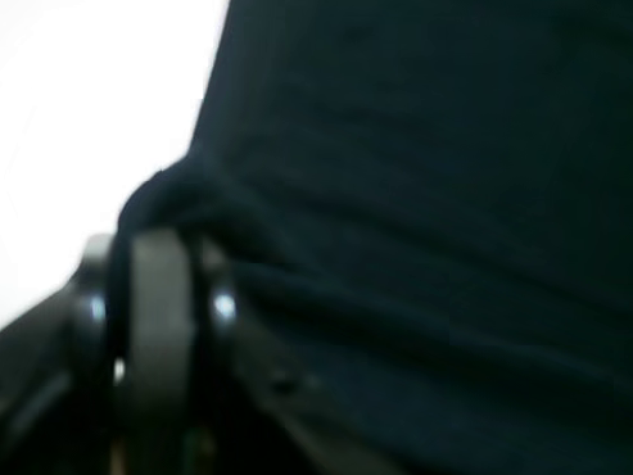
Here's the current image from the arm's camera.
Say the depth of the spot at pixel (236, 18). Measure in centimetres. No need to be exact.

25 centimetres

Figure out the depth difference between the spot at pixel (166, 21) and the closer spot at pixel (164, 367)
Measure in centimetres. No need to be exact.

15 centimetres

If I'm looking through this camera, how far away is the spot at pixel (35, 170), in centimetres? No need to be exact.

21 centimetres

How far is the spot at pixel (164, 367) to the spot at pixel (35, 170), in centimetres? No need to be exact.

14 centimetres

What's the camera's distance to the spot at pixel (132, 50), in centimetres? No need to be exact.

23 centimetres

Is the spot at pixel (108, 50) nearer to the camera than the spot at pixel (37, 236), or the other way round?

the spot at pixel (37, 236)

